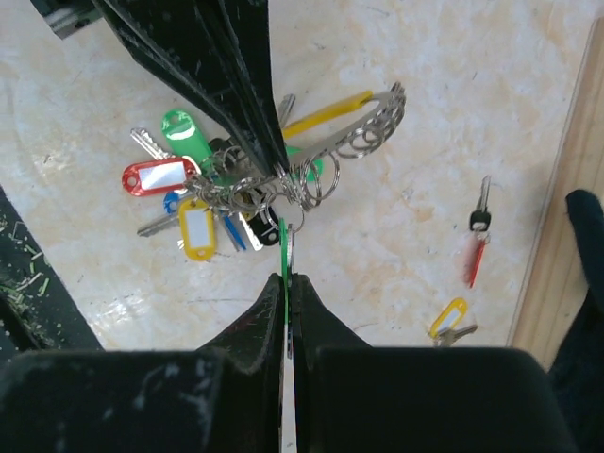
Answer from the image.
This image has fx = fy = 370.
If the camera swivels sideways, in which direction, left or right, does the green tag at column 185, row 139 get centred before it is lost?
left
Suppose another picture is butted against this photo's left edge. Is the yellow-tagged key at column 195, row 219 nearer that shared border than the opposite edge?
yes
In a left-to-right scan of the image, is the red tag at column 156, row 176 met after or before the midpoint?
before
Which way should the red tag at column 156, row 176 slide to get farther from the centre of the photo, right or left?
left
